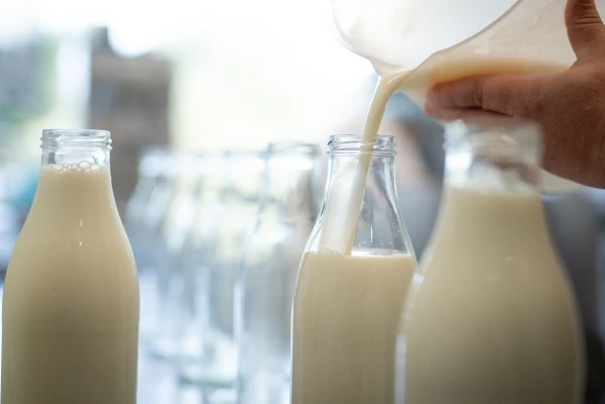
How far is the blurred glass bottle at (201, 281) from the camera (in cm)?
114.6
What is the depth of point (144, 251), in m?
1.372
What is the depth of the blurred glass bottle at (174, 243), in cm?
122.3
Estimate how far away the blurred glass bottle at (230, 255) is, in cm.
107.9
